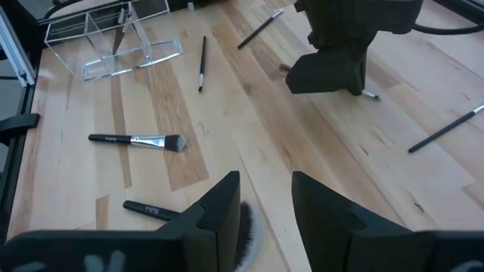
A pointer held at the makeup brush at (x=172, y=143) should indicate the thin dark brush handle at (x=262, y=26). Which way in the image does it aim horizontally, left or right?
right
After mirroring the image left-to-right, which would appear higher, the thin dark brush handle at (x=262, y=26) or the makeup brush at (x=172, y=143)?
the thin dark brush handle
Would the claim 'the makeup brush at (x=172, y=143) sits to the left of the thin dark brush handle at (x=262, y=26) from the camera's view' be a mistake?
no
Reading the picture as a north-up map, is the thin dark brush handle at (x=262, y=26) further north than the makeup brush at (x=172, y=143)?
yes
Switching sharp focus from the makeup brush at (x=172, y=143) to the thin dark brush handle at (x=262, y=26), should the focus distance move nearer or farther?
farther
A helper must lay a rope straight from the camera to one object. Which requires the shortest rope, the thin dark brush handle at (x=262, y=26) or the makeup brush at (x=172, y=143)?
the makeup brush
